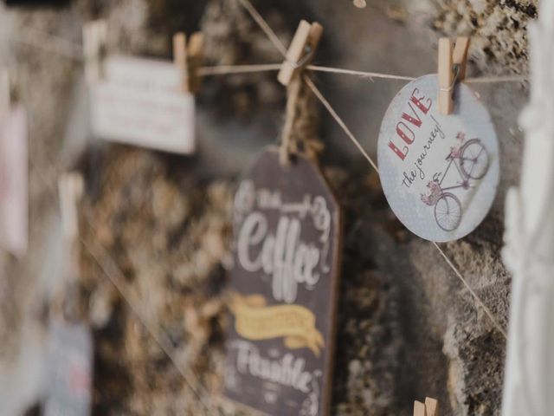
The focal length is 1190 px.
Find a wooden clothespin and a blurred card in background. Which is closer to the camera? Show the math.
Wooden clothespin: pixel (451, 70), depth ~ 70.6 cm
Blurred card in background: pixel (143, 106), depth ~ 95.6 cm
Comparison: 70.6 < 95.6
Closer to the camera: wooden clothespin
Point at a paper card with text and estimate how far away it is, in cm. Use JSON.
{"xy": [438, 160], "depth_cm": 72.5}
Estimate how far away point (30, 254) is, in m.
1.152
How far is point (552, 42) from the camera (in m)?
0.622
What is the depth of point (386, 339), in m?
0.785
